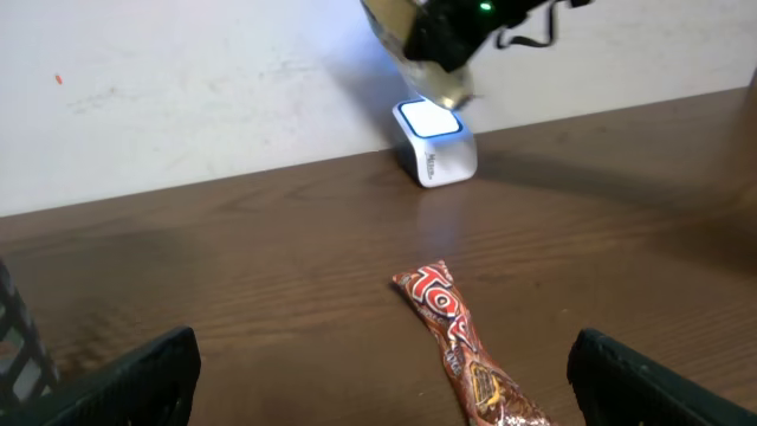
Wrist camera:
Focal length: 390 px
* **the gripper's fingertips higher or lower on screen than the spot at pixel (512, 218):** lower
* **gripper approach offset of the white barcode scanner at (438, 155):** 0.41 m
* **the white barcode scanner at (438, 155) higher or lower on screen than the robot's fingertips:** higher
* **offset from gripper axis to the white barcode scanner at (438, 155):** right by 0.07 m; down by 0.08 m
